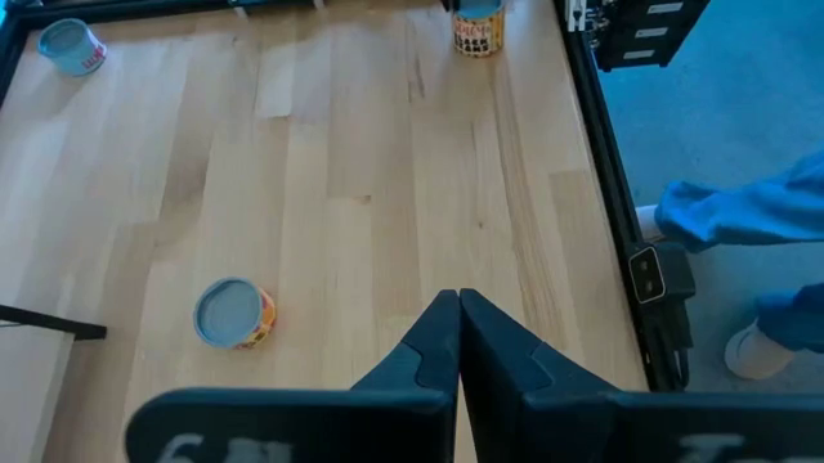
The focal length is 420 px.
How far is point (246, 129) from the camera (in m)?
0.488
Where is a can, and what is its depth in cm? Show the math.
Pixel: (236, 314)
Endpoints: (195, 313), (276, 313)
Size in the image = 276 - 195 = 81 px
Real size ≈ 7.1 cm
Depth = focal length · real size / size in the image = 420 · 7.1 / 81 = 36.8 cm
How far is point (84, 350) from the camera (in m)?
0.406
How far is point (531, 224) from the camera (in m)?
0.418
